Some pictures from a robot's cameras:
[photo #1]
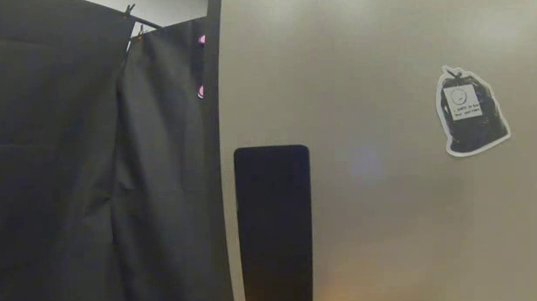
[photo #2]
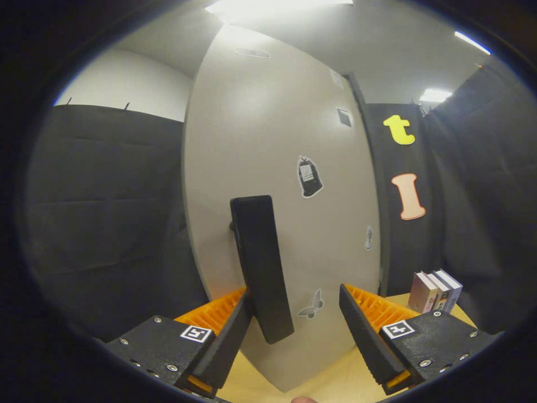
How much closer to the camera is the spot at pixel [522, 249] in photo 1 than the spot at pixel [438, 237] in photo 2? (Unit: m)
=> 0.582 m
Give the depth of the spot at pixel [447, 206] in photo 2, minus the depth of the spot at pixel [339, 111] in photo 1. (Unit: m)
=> 0.505 m
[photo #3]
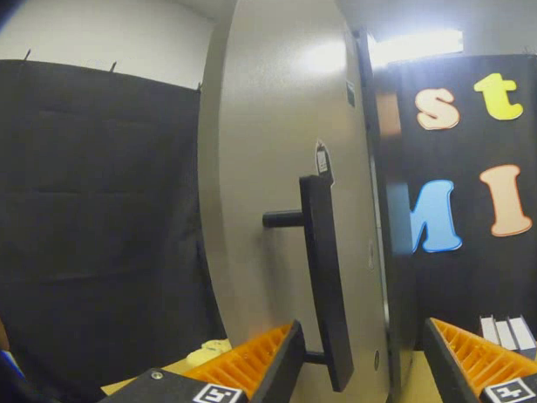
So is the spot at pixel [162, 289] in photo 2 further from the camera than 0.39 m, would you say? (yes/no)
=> yes
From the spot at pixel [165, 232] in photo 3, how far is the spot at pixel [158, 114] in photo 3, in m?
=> 0.657 m
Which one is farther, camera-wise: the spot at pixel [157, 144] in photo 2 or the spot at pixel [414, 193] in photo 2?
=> the spot at pixel [157, 144] in photo 2
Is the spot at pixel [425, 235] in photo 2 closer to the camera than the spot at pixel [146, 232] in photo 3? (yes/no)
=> yes
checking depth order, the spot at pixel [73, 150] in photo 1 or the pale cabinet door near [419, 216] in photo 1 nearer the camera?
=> the pale cabinet door near [419, 216] in photo 1
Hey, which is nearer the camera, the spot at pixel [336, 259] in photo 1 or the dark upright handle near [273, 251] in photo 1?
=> the dark upright handle near [273, 251] in photo 1
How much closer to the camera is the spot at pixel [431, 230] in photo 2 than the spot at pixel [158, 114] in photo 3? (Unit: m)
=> 0.608 m
